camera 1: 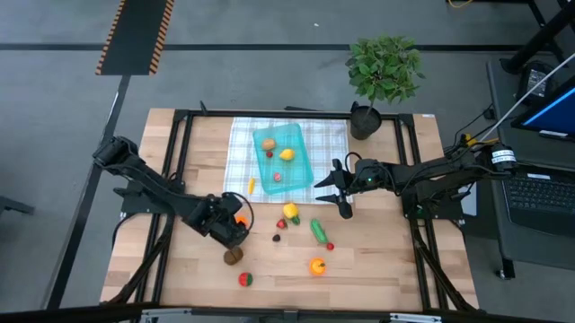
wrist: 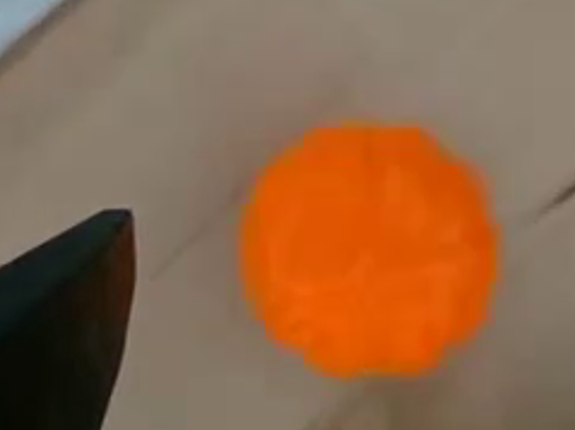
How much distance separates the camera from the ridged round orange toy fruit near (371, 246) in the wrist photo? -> 0.136 m
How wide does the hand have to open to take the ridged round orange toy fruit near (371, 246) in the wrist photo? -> 0.048 m
